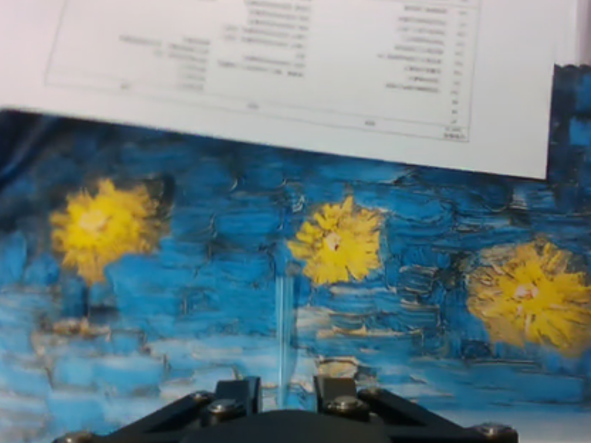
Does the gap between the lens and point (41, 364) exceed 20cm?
Yes
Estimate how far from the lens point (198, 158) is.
Approximately 33.8cm
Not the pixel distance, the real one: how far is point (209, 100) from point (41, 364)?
Approximately 16.0cm
